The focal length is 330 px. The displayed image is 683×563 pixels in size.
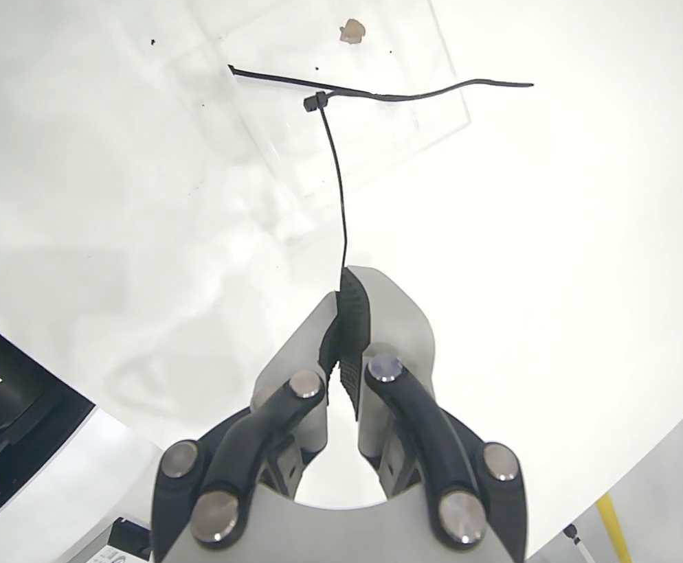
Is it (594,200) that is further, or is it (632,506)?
(632,506)

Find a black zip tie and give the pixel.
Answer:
(339,187)

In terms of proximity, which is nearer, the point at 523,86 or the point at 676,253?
the point at 523,86

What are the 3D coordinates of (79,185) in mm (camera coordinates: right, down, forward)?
(-125, -46, 159)

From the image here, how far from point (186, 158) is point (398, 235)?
0.13 m

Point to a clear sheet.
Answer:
(308, 1)

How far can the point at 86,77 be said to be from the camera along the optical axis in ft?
0.48

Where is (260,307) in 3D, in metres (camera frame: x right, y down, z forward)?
(-0.049, 0.014, 0.205)

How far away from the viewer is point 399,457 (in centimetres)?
7.4

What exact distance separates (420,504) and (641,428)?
520mm

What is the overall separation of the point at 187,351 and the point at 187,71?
0.15 meters

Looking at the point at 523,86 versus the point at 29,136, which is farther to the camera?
the point at 523,86

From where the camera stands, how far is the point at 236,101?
0.17 meters

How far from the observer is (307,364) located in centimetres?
9.4

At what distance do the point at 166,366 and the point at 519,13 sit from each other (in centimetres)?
30.6

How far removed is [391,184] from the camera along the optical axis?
8.05 inches

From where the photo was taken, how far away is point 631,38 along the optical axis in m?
0.22

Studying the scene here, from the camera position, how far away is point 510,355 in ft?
0.93

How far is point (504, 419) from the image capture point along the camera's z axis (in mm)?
308
